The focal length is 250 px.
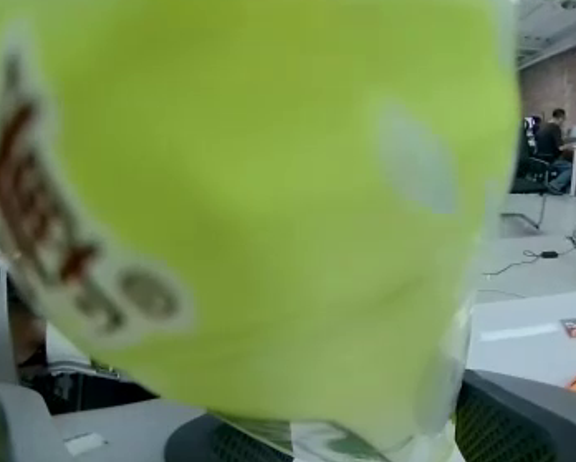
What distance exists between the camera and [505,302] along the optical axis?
1.576 ft

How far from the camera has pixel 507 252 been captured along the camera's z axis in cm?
135.2

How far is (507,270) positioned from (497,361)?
125.9 centimetres

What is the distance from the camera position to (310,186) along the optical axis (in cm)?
4.8

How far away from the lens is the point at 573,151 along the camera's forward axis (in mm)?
1889

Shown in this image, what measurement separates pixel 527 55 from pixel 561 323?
6096mm

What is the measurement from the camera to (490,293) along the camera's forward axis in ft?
3.430

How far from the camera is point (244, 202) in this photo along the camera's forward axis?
51 mm

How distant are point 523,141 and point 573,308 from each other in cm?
224.8

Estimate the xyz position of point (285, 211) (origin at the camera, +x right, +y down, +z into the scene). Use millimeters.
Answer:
(-1, -4, 49)

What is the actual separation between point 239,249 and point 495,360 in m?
0.585

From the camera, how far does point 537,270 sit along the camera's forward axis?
1.050m

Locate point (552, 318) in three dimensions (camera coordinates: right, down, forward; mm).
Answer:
(627, 219, 361)

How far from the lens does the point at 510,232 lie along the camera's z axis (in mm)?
1601

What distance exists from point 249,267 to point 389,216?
0.030 meters

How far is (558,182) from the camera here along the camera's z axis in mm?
2090

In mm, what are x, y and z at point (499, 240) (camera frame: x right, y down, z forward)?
(1672, 59, 1531)

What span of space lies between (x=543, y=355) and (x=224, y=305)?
63.2cm
